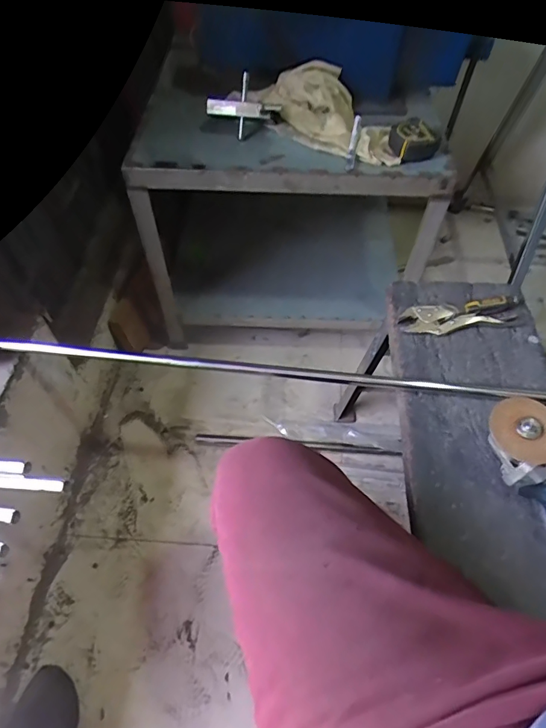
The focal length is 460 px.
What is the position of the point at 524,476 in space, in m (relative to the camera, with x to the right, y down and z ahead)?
(0.318, 0.143, 0.582)

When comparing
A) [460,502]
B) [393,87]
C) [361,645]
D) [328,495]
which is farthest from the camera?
[393,87]

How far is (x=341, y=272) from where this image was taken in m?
1.13

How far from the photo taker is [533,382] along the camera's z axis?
70.9 cm

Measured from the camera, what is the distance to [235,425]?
1128mm

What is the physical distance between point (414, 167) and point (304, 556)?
0.64 meters

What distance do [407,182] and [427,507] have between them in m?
0.54

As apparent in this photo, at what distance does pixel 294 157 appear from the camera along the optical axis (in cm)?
82.6

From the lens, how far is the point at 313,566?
41.7 centimetres

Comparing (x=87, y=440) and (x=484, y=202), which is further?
(x=484, y=202)

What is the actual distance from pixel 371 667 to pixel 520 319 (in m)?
0.62

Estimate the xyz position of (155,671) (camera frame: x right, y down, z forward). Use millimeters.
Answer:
(-218, 569, 852)

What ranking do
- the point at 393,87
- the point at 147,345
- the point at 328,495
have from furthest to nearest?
the point at 147,345 > the point at 393,87 > the point at 328,495

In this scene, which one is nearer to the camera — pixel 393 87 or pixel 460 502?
pixel 460 502

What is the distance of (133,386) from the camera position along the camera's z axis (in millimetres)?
1158

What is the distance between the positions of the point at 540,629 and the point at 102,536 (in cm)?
83.1

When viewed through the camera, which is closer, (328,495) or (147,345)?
(328,495)

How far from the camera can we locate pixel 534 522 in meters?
0.61

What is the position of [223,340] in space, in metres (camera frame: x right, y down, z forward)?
(-0.139, -0.067, 1.302)

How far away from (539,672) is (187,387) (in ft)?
3.01

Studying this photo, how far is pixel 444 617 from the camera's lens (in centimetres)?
40.0

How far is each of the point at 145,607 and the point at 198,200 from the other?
951 mm

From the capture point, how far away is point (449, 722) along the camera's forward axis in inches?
13.30
